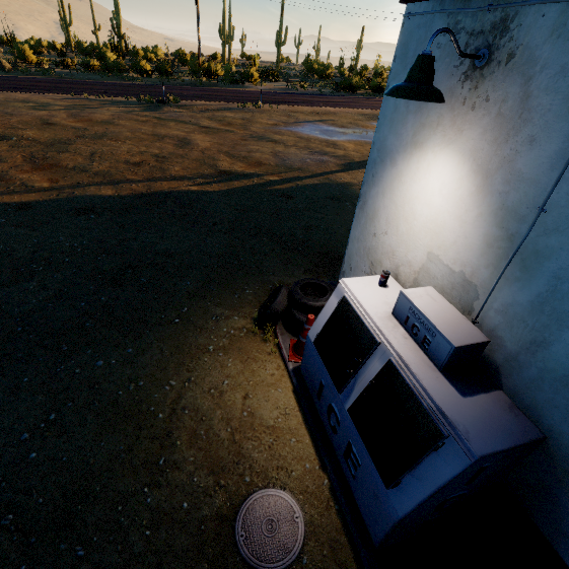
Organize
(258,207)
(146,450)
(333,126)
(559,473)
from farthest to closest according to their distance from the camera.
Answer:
(333,126)
(258,207)
(146,450)
(559,473)

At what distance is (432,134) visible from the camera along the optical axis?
3035mm

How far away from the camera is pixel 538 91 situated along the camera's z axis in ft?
7.09

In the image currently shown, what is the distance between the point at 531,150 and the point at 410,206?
1.23 meters

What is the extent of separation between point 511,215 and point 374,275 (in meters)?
1.85

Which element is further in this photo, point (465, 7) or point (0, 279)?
point (0, 279)

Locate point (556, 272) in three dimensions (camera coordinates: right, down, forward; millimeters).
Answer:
(1771, -81, 2171)

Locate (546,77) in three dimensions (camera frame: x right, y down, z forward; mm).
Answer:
(1672, -1325, 2109)

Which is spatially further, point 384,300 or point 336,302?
point 336,302

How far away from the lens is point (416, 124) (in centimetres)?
322

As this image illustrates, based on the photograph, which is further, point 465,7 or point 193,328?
point 193,328

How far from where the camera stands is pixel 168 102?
20.9m

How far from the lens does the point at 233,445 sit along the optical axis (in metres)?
3.67

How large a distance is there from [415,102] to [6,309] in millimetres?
6557

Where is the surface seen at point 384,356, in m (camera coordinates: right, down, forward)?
(0.89, 0.64, 2.92)

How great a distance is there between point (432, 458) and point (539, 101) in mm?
2531

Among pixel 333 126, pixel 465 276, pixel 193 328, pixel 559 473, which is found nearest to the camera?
pixel 559 473

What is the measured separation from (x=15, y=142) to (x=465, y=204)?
1611cm

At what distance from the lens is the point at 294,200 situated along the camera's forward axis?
394 inches

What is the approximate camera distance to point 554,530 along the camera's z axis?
7.71 feet

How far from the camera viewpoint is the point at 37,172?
10067mm

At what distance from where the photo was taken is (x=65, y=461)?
3.42 m

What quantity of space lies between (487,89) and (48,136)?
16.4 m
